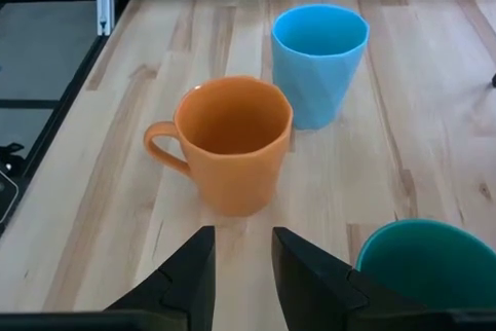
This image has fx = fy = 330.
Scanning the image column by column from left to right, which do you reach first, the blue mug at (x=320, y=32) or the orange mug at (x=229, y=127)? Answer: the orange mug
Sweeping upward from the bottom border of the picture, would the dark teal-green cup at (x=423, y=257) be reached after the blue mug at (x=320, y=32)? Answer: no
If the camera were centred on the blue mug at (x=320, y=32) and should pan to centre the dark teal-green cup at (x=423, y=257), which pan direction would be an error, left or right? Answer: left
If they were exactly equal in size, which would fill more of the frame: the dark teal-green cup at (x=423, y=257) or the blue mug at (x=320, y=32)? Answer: the dark teal-green cup
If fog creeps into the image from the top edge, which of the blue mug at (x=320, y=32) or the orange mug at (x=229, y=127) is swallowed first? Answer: the blue mug
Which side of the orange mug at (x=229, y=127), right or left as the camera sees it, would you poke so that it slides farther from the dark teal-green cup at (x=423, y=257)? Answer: right
